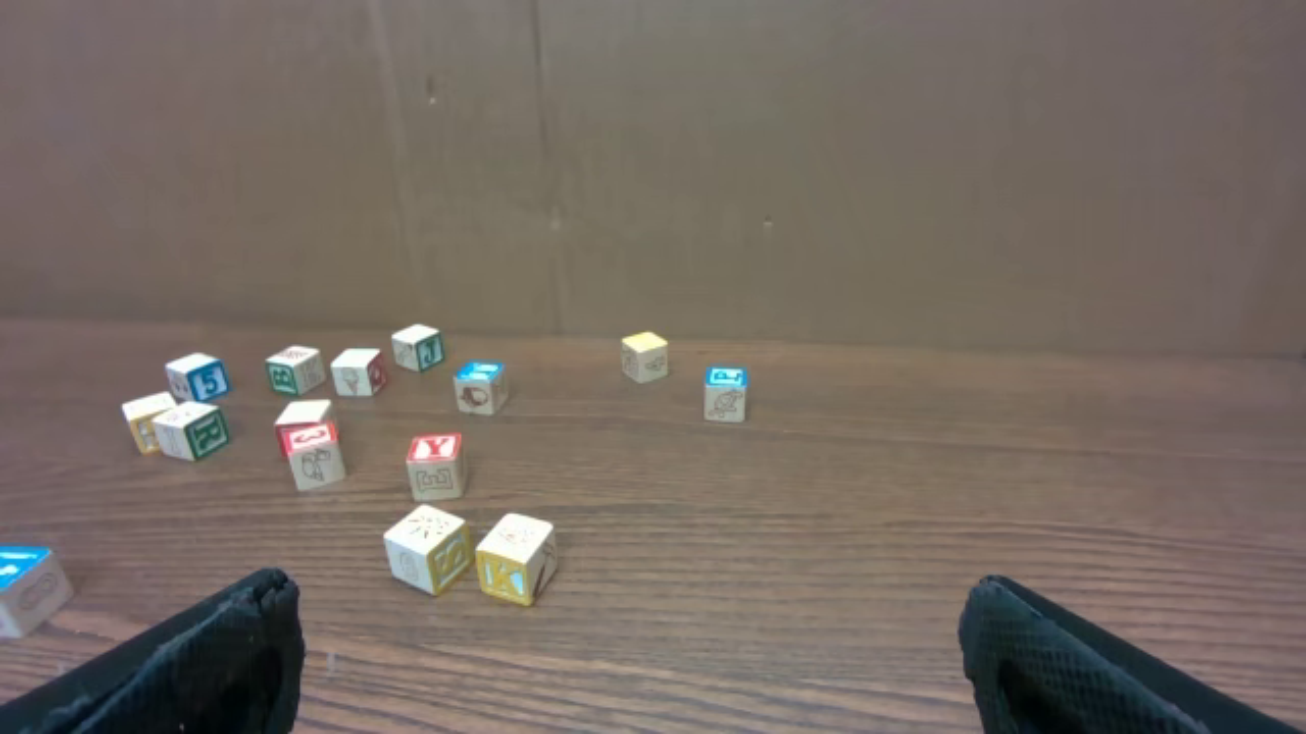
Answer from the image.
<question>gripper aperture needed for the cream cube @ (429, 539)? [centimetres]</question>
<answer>4.3 cm</answer>
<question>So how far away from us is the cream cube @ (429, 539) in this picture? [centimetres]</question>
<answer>33.5 cm</answer>
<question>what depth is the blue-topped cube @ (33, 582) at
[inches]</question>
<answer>12.8 in</answer>
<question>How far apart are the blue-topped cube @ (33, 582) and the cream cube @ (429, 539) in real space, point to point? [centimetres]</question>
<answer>19.5 cm</answer>
